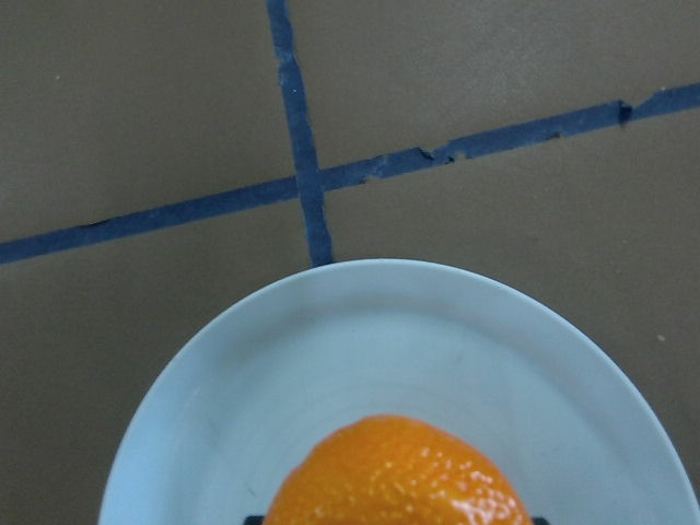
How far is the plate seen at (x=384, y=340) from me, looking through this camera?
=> 18.5 cm
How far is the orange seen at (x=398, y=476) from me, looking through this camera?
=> 12.4 cm
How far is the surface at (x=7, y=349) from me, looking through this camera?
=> 21.3 cm
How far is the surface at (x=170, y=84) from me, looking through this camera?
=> 23.1 cm
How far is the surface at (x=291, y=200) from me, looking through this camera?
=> 20.9 cm
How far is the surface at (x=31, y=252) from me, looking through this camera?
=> 22.2 cm
